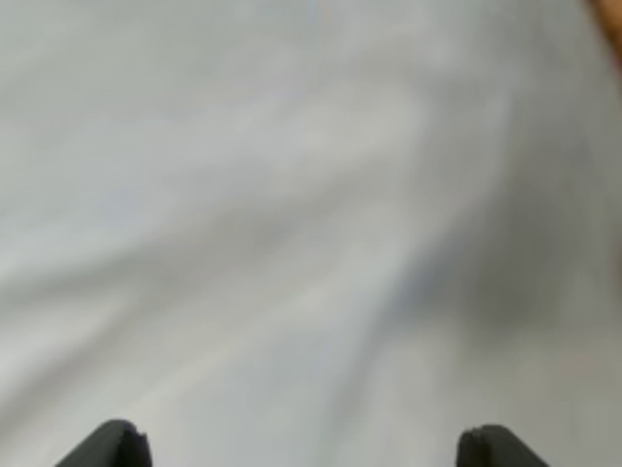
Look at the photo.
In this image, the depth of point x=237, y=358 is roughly 208 mm.
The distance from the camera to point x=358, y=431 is 203 mm.
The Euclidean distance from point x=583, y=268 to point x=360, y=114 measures 53 mm.
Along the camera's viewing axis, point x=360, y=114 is 172 mm out.
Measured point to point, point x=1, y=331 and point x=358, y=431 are 101 mm apart.
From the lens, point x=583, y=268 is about 169 mm away.
